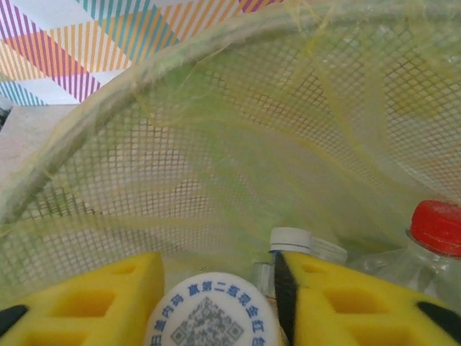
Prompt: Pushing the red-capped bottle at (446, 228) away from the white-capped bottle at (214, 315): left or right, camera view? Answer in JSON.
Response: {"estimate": "right"}

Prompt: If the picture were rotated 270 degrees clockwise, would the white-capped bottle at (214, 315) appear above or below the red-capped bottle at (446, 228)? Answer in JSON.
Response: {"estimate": "below"}

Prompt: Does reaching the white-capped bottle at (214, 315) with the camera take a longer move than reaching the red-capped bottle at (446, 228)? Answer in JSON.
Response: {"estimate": "no"}

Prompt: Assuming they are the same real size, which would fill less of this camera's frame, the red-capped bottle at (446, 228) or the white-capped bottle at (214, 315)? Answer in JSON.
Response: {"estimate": "the red-capped bottle"}

